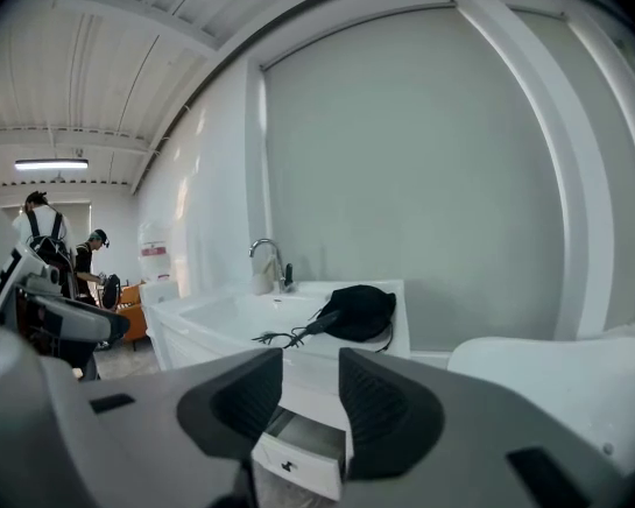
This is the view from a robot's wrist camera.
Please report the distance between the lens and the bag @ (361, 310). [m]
Approximately 0.419 m.
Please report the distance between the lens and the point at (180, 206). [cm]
145.2 cm, roughly.
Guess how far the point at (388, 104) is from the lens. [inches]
Looks like 28.5 in.
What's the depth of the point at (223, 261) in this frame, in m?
1.092 m or so.
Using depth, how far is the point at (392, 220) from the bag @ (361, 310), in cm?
The distance is about 51.3 cm.
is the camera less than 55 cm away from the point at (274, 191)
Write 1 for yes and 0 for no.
0
